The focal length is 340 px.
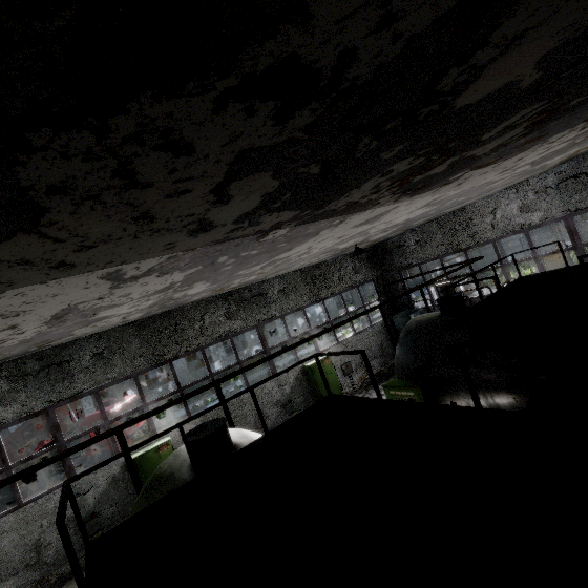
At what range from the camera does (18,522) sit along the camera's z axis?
9.80 meters

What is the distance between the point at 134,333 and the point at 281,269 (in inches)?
238

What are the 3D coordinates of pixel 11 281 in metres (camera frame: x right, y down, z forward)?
(-2.92, -0.12, 3.41)

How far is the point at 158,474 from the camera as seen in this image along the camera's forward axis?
6.11 metres

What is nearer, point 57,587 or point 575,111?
point 575,111

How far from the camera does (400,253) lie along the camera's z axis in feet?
61.7

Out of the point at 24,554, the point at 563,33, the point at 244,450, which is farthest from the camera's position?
the point at 24,554

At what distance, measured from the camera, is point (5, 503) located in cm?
1630

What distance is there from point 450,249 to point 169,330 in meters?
13.4

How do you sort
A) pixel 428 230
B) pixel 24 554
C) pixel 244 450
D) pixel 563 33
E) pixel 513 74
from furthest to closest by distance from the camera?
pixel 428 230 > pixel 24 554 > pixel 244 450 > pixel 513 74 > pixel 563 33

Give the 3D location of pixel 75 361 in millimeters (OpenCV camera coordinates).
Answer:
(-7421, 2302, 11263)

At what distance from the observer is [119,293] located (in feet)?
20.1

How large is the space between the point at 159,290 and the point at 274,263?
387cm

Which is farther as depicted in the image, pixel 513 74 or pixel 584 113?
pixel 584 113

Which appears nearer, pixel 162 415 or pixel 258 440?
pixel 258 440

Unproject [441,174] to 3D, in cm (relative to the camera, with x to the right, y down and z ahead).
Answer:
(266, -215, 610)

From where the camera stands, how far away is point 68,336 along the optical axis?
32.4 feet

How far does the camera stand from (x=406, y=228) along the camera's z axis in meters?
16.1

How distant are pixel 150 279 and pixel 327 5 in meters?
5.33

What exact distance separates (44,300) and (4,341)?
332 cm

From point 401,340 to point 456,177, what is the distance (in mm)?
5074

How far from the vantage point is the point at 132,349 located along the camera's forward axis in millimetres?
12262

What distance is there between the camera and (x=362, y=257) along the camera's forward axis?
1941 cm
